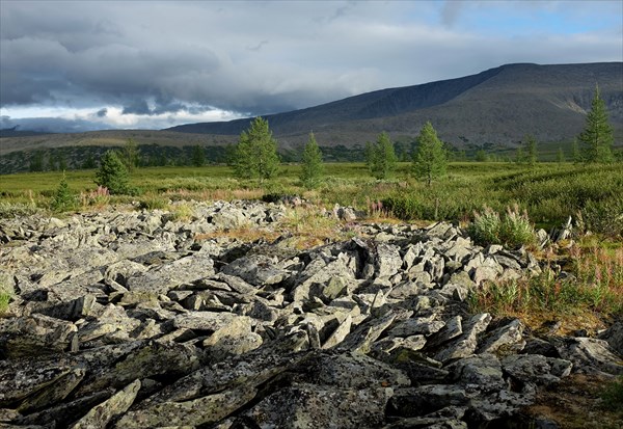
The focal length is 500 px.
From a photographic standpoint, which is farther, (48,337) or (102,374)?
(48,337)

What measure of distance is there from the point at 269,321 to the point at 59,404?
3.25 metres

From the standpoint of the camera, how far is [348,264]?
11.5 meters

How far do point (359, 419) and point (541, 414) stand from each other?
1771 mm

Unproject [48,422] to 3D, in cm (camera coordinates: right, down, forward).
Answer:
(-271, 214, 511)

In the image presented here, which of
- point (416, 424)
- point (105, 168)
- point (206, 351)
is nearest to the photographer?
point (416, 424)

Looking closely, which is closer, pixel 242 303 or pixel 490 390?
pixel 490 390

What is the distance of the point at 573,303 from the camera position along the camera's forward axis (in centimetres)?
897

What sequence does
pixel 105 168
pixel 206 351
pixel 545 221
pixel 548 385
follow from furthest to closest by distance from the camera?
pixel 105 168, pixel 545 221, pixel 206 351, pixel 548 385

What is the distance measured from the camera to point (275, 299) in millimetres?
9125

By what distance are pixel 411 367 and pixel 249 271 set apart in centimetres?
548

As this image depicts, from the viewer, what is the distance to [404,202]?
967 inches

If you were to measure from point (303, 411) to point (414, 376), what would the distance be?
167cm

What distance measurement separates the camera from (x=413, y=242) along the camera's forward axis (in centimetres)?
1358

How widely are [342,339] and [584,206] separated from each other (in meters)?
17.9

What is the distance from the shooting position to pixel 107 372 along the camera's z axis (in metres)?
5.94

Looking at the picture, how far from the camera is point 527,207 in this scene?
22.7 metres

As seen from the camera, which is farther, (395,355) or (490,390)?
(395,355)

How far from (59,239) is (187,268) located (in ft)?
20.2

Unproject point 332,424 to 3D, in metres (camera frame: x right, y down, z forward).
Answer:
(0.20, 1.99, 4.69)

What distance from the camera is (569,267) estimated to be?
469 inches

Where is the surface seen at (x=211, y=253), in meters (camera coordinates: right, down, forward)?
(-2.67, 1.05, 13.20)

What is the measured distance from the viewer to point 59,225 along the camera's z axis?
18.9 meters
